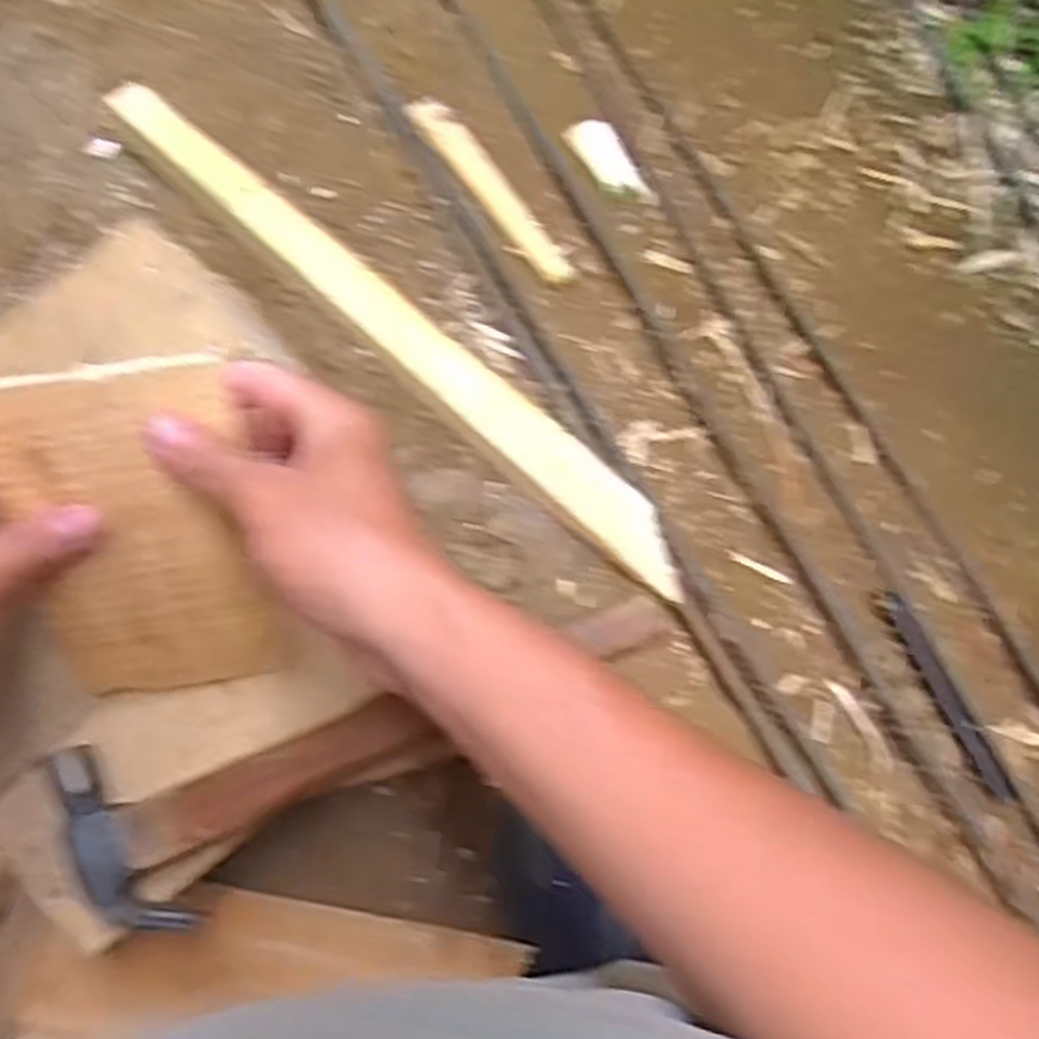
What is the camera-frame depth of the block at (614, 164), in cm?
65.5
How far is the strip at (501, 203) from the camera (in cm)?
62.9
